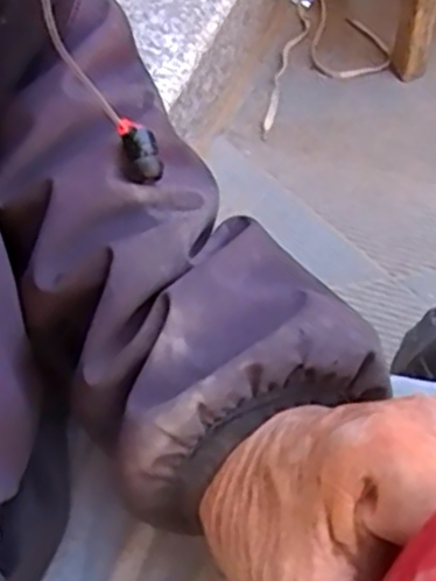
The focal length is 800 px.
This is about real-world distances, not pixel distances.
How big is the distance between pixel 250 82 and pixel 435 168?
26.0 cm

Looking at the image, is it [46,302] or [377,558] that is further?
[46,302]

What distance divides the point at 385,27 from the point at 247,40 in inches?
7.64

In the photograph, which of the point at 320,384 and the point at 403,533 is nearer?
the point at 403,533

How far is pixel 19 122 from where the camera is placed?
303 millimetres

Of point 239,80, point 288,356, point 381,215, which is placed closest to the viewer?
point 288,356

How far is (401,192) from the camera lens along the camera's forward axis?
0.867 meters

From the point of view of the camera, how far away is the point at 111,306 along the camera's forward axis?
0.279 metres

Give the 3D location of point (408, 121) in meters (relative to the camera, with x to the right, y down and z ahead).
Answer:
(0.232, -0.206, 0.951)

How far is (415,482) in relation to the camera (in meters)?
0.207

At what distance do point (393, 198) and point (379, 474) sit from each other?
0.689 m

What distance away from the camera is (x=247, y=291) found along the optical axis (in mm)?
273

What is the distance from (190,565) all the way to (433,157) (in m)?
0.691

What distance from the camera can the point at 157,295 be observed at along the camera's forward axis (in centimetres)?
27.5

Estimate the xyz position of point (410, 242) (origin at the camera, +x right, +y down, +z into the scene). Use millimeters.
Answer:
(204, -51, 832)

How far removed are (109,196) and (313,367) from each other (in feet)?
0.326

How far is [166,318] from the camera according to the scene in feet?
0.876

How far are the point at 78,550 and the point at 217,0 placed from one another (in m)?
0.617

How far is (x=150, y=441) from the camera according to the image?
253 millimetres

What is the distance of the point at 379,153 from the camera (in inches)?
35.81

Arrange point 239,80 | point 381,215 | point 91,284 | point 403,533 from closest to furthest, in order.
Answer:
1. point 403,533
2. point 91,284
3. point 381,215
4. point 239,80

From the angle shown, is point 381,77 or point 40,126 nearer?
point 40,126

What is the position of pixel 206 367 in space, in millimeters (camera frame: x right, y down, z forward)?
(-3, 25, 261)
